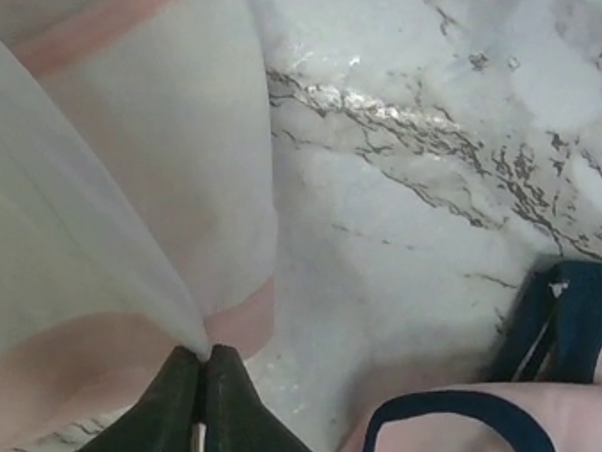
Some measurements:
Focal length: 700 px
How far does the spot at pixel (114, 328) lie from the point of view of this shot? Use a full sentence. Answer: The spot at pixel (114, 328) sits 6.3in from the camera.
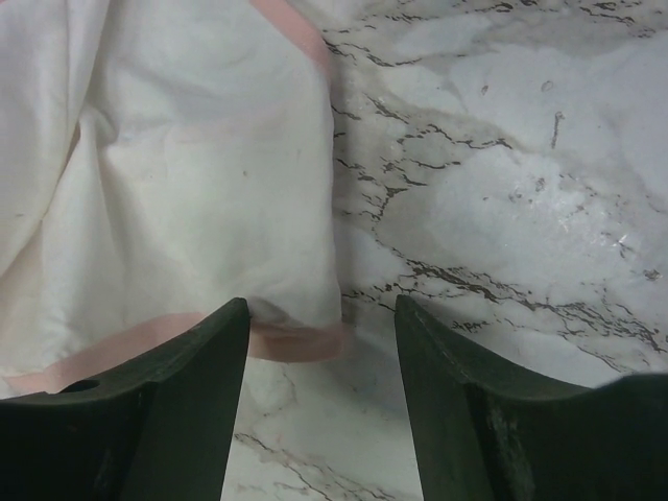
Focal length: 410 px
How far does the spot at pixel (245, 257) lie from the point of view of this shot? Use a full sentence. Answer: The spot at pixel (245, 257) sits 6.0in from the camera.
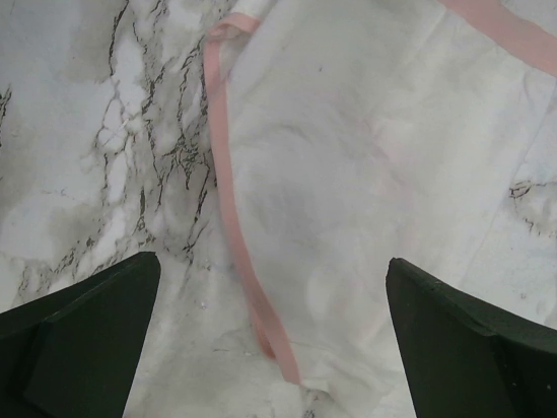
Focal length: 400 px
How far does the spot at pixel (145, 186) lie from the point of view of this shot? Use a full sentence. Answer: The spot at pixel (145, 186) sits 7.7in from the camera.
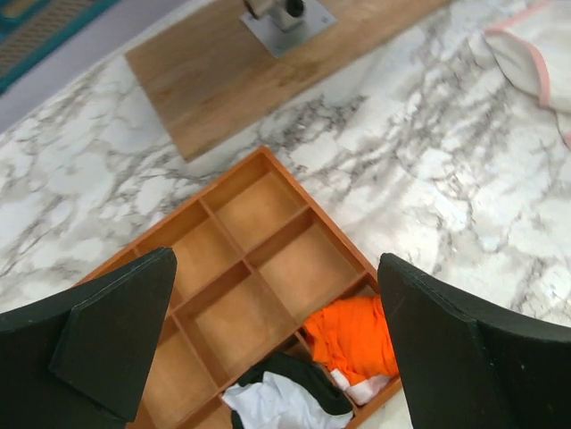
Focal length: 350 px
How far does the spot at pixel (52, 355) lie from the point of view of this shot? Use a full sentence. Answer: The spot at pixel (52, 355) sits 2.9in from the camera.
